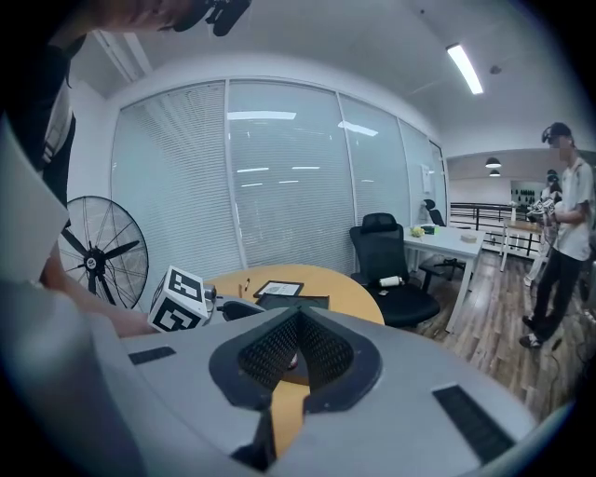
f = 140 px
distance camera to the spot at pixel (x=397, y=212): 158.6 cm
distance camera to the spot at pixel (x=318, y=241): 124.9 cm
distance camera to the spot at pixel (x=227, y=145): 88.5 cm
distance camera to the spot at pixel (x=376, y=286): 106.8 cm
distance camera to the spot at pixel (x=197, y=138): 79.4 cm
